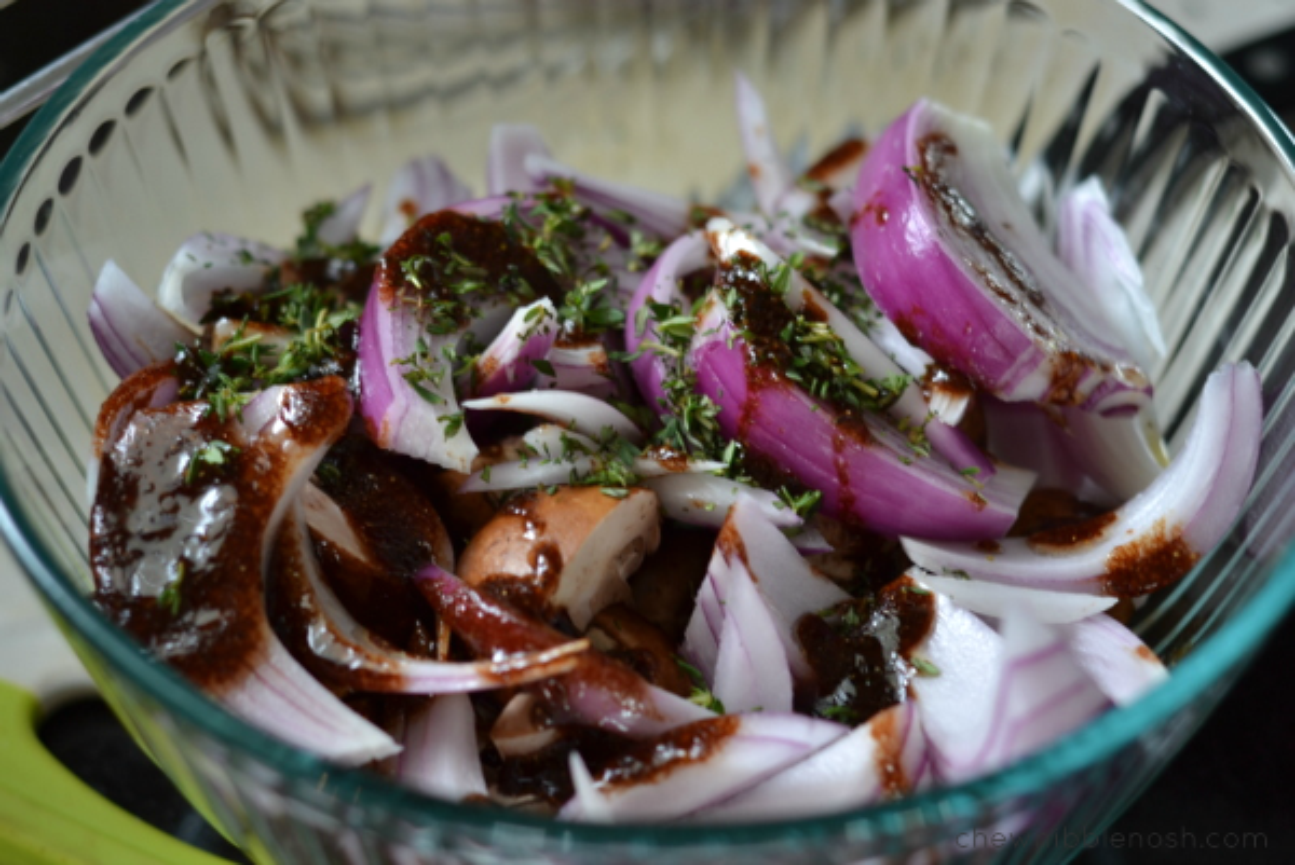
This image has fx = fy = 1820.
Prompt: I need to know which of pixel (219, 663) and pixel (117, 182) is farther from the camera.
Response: pixel (117, 182)

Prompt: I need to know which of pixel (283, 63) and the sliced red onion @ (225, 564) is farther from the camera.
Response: pixel (283, 63)

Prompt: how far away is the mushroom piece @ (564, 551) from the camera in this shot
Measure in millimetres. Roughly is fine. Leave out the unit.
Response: 293

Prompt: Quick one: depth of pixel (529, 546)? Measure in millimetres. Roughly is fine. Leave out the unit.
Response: 296

